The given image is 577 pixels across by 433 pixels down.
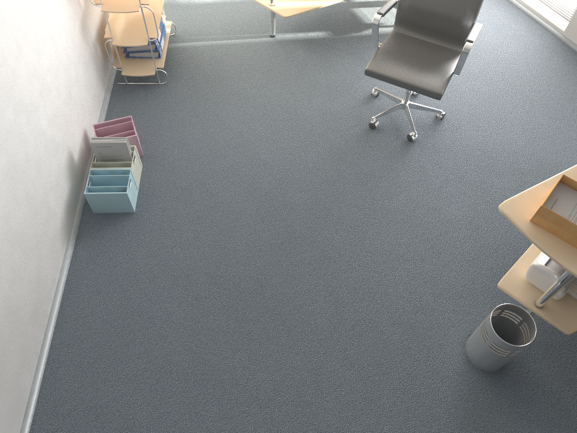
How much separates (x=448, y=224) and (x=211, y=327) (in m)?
1.53

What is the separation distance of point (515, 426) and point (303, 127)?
217 centimetres

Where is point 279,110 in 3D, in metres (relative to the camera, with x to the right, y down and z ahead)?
(-0.06, -0.76, 3.56)

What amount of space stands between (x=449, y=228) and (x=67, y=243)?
7.37 ft

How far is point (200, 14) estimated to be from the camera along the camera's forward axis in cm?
417

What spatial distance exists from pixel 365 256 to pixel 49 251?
1724mm

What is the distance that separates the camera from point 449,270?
9.36 ft

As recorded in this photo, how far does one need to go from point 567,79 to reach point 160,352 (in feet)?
11.6

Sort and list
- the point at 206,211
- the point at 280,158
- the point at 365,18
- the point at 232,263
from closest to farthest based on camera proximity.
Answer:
the point at 232,263 → the point at 206,211 → the point at 280,158 → the point at 365,18

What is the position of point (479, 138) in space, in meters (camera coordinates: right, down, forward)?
(1.32, -0.54, 3.45)

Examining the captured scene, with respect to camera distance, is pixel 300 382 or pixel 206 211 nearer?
pixel 300 382

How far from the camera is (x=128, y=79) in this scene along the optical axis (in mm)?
3701

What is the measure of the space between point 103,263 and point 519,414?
2.31 m

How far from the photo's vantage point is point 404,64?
3025 mm

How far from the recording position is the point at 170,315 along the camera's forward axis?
8.73 ft

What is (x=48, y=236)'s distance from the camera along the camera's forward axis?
2.62 m

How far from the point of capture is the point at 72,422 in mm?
2349

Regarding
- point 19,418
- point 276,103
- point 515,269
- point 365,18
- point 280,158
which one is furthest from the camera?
point 365,18

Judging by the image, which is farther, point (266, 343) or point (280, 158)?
point (280, 158)

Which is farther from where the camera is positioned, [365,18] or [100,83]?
[365,18]

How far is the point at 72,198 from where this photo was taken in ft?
9.67

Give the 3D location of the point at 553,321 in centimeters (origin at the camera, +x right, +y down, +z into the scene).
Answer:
(127, 50, 240)

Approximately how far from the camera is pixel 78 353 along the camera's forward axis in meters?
2.54
